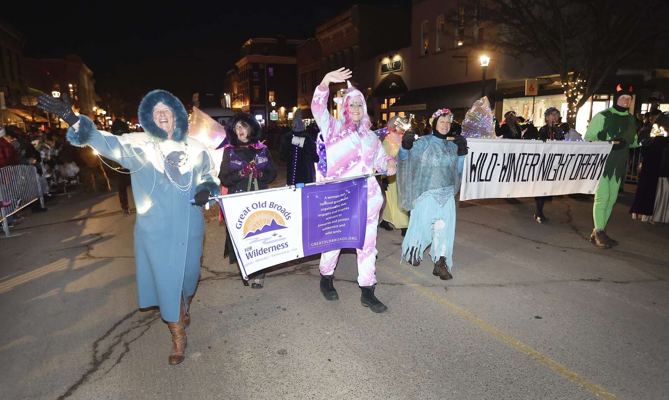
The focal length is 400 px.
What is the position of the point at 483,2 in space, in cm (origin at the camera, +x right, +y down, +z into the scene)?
(580, -767, 1570)

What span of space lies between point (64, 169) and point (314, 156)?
400 inches

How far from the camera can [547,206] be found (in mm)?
8695

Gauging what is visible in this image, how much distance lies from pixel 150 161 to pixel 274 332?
70.3 inches

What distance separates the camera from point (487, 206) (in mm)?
8859

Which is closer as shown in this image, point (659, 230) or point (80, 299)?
point (80, 299)

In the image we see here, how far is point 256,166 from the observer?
4352 millimetres

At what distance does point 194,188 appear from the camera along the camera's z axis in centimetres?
321

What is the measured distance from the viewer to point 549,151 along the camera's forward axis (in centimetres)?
580

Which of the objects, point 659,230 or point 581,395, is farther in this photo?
point 659,230

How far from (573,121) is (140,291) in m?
14.2

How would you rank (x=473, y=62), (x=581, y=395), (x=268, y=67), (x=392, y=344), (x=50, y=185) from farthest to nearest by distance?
(x=268, y=67) > (x=473, y=62) > (x=50, y=185) > (x=392, y=344) > (x=581, y=395)

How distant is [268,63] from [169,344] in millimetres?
55439

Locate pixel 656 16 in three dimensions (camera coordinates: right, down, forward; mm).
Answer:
(9901, -5622, 12398)

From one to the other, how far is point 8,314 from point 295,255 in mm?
3004

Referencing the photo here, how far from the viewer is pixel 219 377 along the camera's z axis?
2.95 meters

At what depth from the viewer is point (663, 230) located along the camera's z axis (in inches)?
266

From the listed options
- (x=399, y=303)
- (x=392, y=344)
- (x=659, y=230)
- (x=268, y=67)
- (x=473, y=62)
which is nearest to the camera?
(x=392, y=344)

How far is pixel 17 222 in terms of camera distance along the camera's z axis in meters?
8.12

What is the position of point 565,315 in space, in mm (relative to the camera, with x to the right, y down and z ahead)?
(2170, 1084, 3783)

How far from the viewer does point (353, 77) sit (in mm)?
30156

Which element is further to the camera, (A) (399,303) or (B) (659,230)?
(B) (659,230)

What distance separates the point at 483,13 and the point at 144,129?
14.8 metres
